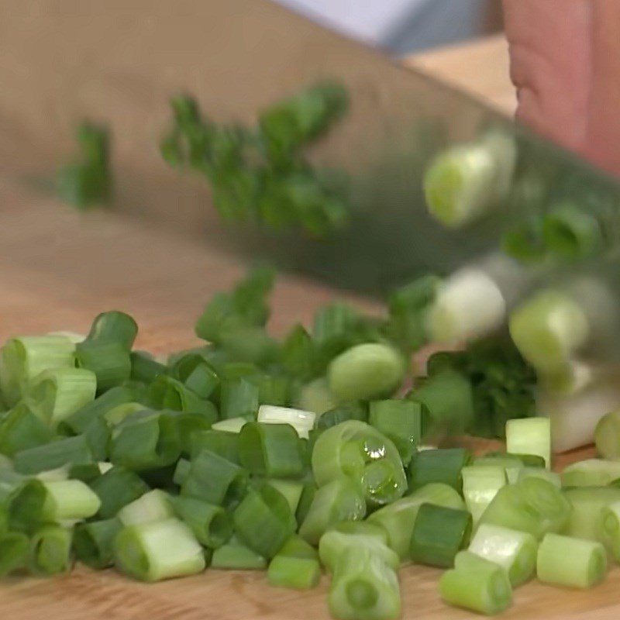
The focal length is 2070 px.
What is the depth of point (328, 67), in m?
0.284
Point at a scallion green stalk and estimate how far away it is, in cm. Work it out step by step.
Location: (158, 551)
Opposite edges: (114, 549), (203, 553)
Apparent span = √((203 − 114)² + (553 − 549)²) = 89 px
Physical span ≈ 1.1 cm
Distance from the camera = focal length × physical span / apparent span = 2070 × 1.1 / 89 = 25.6 cm
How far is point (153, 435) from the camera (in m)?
0.264
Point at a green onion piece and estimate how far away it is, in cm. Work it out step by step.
Location: (408, 514)
Opposite edges: (386, 531), (452, 487)
Apparent span = √((452 − 386)² + (531 − 487)²) = 79 px
Physical span ≈ 1.0 cm
Distance from the camera = focal length × physical span / apparent span = 2070 × 1.0 / 79 = 26.2 cm
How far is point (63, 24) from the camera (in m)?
0.303
